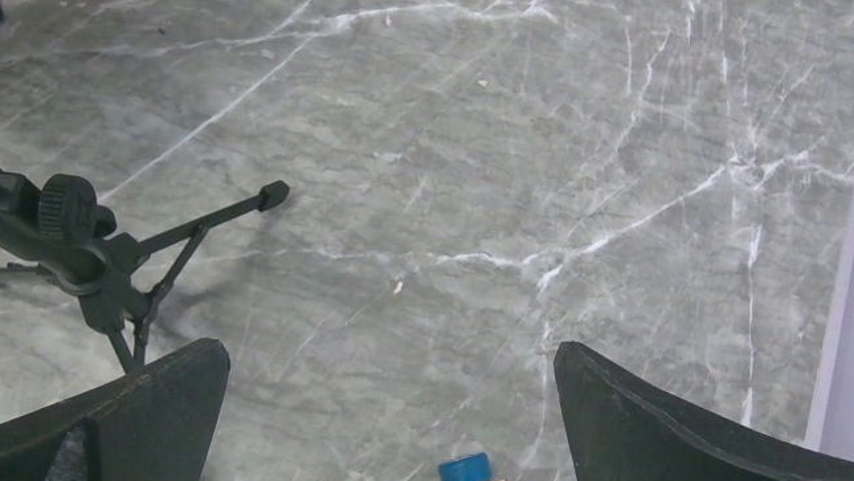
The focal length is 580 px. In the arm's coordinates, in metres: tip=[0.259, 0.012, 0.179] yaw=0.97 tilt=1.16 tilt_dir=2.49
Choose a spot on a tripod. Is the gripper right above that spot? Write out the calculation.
Tripod: at (49, 223)
Going straight down, the gripper lands at: (364, 406)
Gap right in the image ≈ -0.096 m
Gap up in the image ≈ 0.038 m
Image right, in the arm's axes = (cos(yaw), sin(yaw)) = (cos(0.97), sin(0.97)) = (0.565, 0.825)
Image up, in the arm's axes = (-sin(yaw), cos(yaw)) = (-0.825, 0.565)
Move = gap right × image right + gap up × image up = -0.096 × (0.565, 0.825) + 0.038 × (-0.825, 0.565) = (-0.086, -0.058) m
Goal = tip + move = (0.259, 0.012) + (-0.086, -0.058) = (0.173, -0.046) m
Length of the move = √((-0.086)² + (-0.058)²) = 0.104 m
Lined up (within 0.02 m)? 0.104 ≥ 0.02, so no
